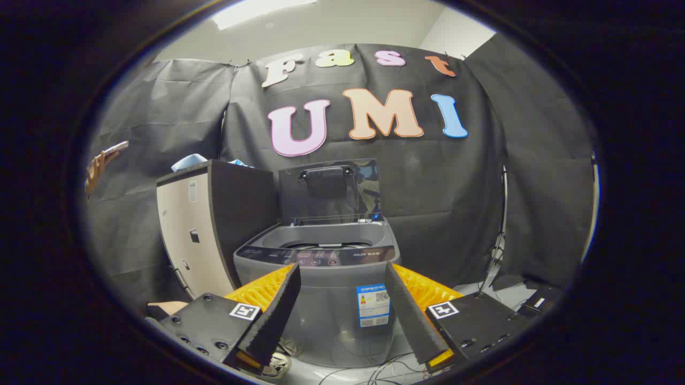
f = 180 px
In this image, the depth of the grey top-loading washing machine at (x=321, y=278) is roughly 258 mm.
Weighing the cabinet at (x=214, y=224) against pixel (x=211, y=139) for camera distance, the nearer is the cabinet at (x=214, y=224).
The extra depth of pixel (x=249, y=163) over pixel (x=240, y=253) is 397 mm.
